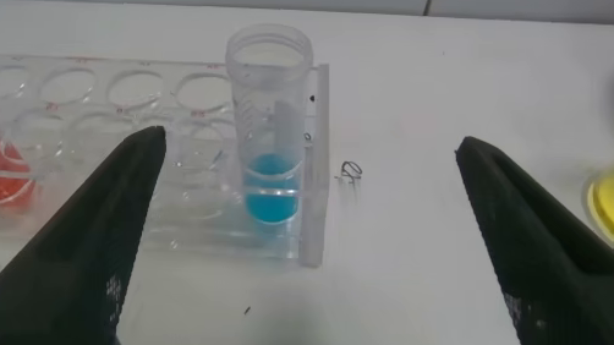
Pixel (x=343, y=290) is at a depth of 21.6cm.
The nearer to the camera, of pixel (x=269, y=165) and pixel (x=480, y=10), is pixel (x=269, y=165).
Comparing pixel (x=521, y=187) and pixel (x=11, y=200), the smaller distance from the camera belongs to pixel (x=521, y=187).
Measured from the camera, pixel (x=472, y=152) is 11.3cm away.
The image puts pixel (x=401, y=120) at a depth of 29.8cm.
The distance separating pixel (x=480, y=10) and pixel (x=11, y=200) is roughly 40.1cm.
